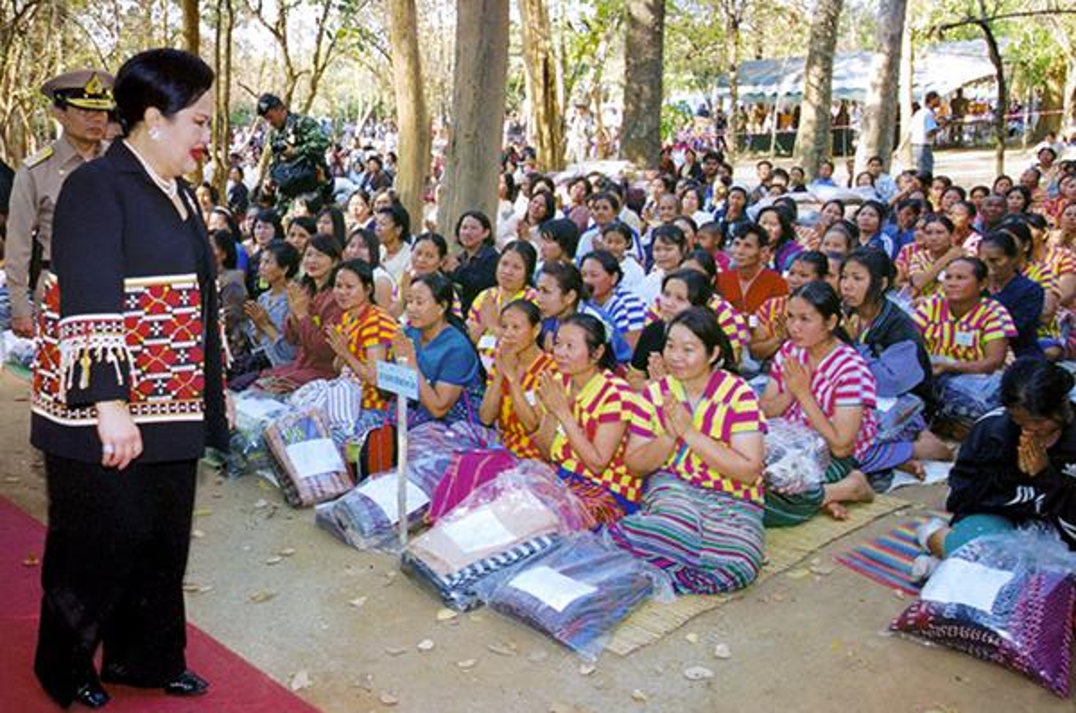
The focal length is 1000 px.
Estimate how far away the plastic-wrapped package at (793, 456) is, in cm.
412.5
